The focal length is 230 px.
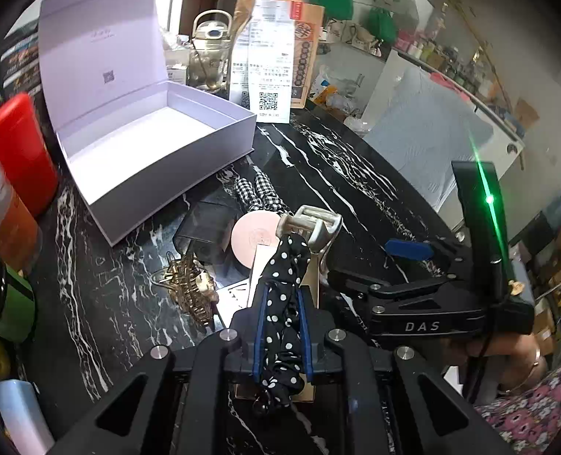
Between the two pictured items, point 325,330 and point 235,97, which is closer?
point 325,330

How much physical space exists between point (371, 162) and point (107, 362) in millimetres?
455

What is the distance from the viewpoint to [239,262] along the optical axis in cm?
20.2

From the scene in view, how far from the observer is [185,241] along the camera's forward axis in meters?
0.165

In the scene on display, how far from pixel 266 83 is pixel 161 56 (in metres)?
0.205

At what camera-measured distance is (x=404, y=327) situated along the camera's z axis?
0.103 m

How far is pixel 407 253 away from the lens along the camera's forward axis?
22.0 cm

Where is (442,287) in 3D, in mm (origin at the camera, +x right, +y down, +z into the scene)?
(105, 38, 115)

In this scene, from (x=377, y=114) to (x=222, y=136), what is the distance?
1.738 m

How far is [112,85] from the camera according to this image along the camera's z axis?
230mm

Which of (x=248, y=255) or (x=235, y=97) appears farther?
(x=235, y=97)

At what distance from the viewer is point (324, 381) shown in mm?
64

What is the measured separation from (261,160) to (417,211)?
0.843 feet

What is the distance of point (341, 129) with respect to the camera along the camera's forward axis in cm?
42.4

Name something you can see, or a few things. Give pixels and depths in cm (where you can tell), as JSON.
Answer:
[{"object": "flowery sleeve", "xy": [531, 418]}, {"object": "dark see-through case", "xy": [204, 227]}, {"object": "soft black polka-dot scrunchie", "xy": [281, 315], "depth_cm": 10.4}, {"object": "round pink compact", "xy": [255, 238]}, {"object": "shiny black marble table", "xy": [355, 190], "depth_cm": 30.4}, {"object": "flat gold box", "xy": [312, 278]}]

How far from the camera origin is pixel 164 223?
0.208m

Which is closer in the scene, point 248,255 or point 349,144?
point 248,255

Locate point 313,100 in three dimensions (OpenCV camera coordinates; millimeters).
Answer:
(316, -1233, 1926)
